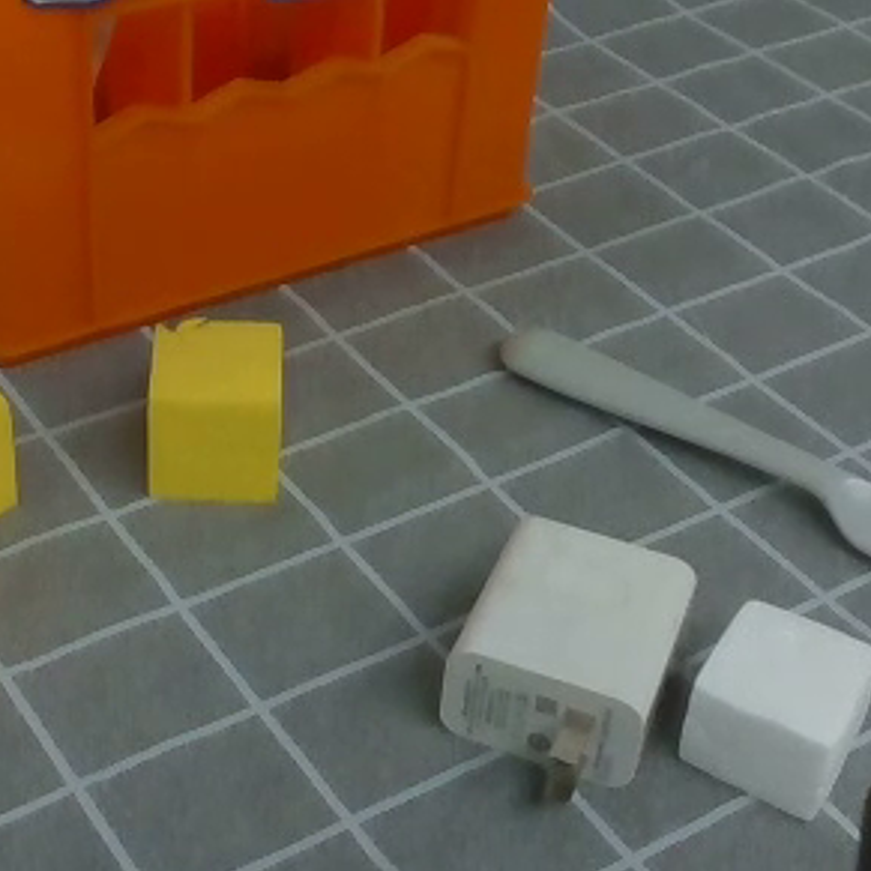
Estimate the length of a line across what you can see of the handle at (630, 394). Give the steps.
Actual span ≈ 10.4 cm
Edge pixels: (507, 341), (832, 481)
Span in the image = sqrt((832 - 507)^2 + (481 - 341)^2) = 354 px
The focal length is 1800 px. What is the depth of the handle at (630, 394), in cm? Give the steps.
Depth = focal length * actual span / span in the image = 1800 * 10.4 / 354 = 52.9 cm
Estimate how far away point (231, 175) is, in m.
0.54
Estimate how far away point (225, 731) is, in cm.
43.0
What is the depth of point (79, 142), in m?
0.51
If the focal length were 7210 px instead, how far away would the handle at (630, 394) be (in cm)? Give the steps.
Depth = focal length * actual span / span in the image = 7210 * 10.4 / 354 = 211.8 cm
